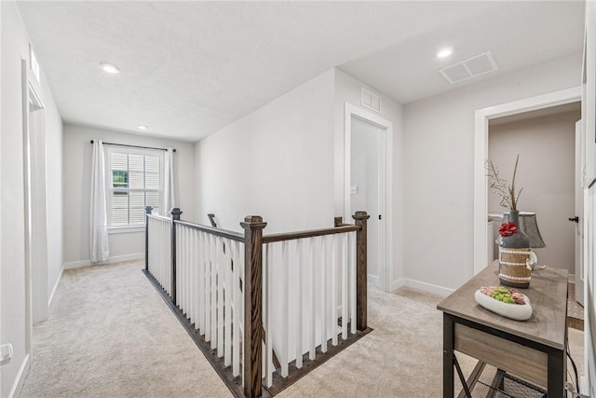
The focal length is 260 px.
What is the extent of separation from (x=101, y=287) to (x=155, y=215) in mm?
1159

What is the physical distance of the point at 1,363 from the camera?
3.10ft

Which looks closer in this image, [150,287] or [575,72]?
[575,72]

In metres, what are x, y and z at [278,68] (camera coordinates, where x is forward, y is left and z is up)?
(2.61, 0.19, 1.31)

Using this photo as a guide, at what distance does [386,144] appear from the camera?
3234 mm

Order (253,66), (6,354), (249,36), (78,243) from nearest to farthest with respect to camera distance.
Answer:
(6,354) → (249,36) → (253,66) → (78,243)

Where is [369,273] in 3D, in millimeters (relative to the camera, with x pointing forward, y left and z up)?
(3592, -987, -1032)

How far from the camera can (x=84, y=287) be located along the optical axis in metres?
3.49

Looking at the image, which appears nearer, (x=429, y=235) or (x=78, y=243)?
(x=429, y=235)

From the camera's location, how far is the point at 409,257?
11.2 feet

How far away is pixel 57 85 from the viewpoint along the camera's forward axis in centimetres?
297

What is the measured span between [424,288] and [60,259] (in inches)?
204

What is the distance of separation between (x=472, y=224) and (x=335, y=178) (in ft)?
5.41

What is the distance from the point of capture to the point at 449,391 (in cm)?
112

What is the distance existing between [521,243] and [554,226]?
352cm

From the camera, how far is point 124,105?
3.62m

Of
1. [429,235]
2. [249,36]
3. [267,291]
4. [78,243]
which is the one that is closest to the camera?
[267,291]

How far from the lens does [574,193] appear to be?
11.8 ft

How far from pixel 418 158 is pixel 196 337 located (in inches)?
124

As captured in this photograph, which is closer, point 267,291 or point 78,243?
point 267,291

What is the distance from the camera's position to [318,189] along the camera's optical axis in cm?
274

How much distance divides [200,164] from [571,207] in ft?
20.8

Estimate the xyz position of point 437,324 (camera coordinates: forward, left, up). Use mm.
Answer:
(2385, -1280, -1156)
